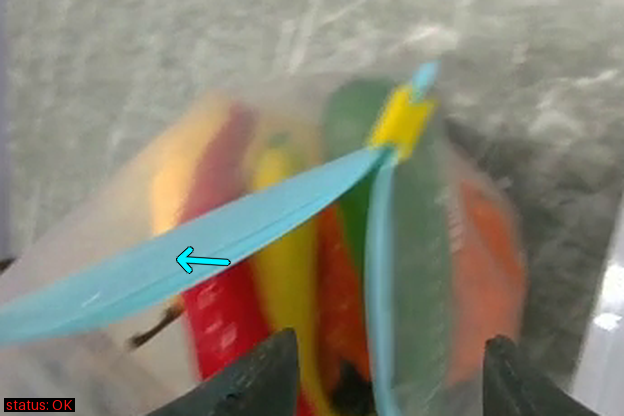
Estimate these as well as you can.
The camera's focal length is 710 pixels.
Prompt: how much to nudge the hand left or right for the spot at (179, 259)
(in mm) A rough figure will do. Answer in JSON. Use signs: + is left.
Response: {"left_mm": 45}

